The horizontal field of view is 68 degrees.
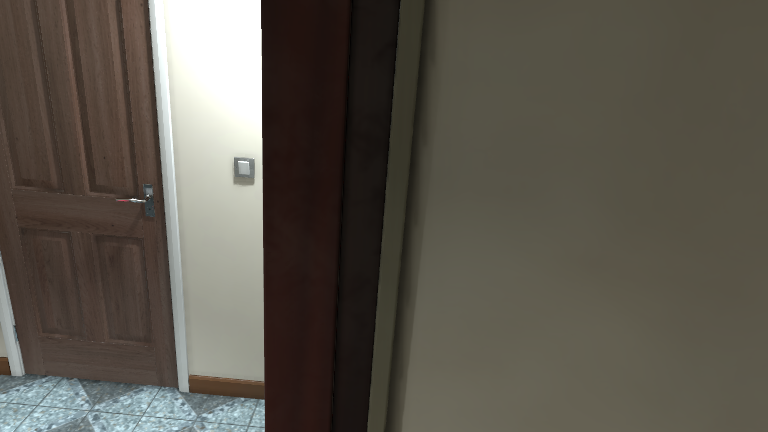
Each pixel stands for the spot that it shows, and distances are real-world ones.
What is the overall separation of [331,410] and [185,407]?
2.383 m

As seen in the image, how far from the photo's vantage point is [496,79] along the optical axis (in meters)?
0.495

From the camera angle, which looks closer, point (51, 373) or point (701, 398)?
point (701, 398)

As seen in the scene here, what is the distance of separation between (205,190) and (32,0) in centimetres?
96.3

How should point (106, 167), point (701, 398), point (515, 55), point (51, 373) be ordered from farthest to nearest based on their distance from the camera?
point (51, 373) → point (106, 167) → point (701, 398) → point (515, 55)

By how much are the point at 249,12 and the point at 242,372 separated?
1667 millimetres

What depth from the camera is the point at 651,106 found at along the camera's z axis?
49.6 cm

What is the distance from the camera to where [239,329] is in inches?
105.18

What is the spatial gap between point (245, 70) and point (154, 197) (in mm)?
702

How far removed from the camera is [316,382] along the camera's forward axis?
0.603 metres

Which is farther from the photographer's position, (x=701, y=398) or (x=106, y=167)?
(x=106, y=167)

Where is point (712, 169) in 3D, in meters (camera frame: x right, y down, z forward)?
(0.299, -0.042, 0.514)

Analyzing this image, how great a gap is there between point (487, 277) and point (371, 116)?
20.0 cm

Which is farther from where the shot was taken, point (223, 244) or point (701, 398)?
point (223, 244)

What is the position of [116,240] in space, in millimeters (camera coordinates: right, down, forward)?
(-1204, 110, 2545)

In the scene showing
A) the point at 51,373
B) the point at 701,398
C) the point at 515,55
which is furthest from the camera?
the point at 51,373

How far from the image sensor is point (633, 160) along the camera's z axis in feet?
1.689

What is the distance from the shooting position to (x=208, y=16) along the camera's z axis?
2.153 metres

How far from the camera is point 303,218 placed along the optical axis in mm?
533

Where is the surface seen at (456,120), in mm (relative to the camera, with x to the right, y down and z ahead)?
(65, -86, 510)

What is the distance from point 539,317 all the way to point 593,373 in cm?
9.2

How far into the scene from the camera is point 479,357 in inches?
23.72

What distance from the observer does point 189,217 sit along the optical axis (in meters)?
2.470
